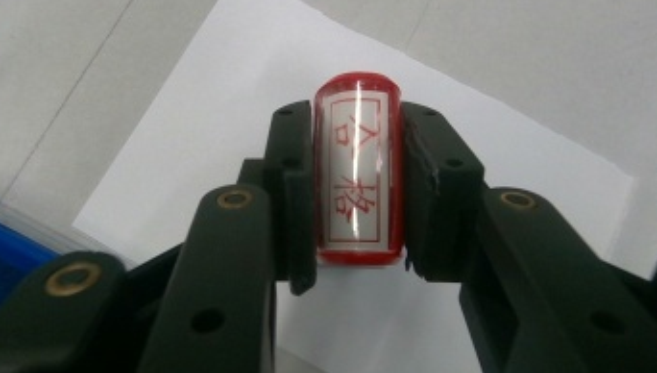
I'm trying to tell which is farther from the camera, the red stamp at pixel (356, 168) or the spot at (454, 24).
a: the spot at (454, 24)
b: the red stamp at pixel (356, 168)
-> a
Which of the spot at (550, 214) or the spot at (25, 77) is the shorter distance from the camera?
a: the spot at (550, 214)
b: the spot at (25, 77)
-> a
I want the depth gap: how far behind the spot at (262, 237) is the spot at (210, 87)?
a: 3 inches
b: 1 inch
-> a
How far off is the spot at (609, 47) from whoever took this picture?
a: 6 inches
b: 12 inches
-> a
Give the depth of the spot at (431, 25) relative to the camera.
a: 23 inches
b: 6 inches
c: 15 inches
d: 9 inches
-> b
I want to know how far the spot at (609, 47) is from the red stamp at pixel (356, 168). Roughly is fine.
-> 4 inches.
